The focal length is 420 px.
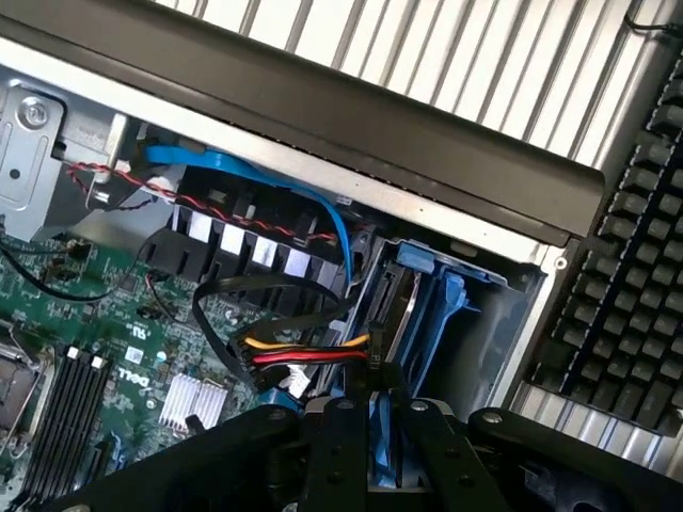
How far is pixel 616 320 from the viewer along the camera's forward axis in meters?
0.309

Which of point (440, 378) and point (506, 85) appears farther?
point (506, 85)

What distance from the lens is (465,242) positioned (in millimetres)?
175

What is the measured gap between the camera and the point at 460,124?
6.77 inches

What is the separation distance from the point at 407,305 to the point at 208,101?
0.123 meters

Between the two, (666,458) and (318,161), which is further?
(666,458)

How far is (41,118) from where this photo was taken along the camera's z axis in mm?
243

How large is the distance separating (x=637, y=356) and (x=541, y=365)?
0.071 metres

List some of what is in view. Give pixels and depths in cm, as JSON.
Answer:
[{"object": "disk", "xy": [395, 315], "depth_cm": 19.5}, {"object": "case", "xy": [320, 116], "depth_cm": 16.8}]

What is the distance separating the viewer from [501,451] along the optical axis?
98 mm

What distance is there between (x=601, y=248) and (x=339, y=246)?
0.212 metres

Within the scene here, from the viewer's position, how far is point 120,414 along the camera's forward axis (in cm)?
34.5

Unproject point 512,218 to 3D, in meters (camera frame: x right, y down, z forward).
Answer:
(0.070, -0.017, 0.171)

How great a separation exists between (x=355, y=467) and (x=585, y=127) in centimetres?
35.4

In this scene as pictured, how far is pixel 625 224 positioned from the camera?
1.001ft

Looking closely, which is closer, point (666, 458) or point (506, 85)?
point (506, 85)

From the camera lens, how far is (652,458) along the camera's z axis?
358mm

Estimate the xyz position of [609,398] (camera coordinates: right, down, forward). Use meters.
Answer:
(0.206, 0.106, 0.318)
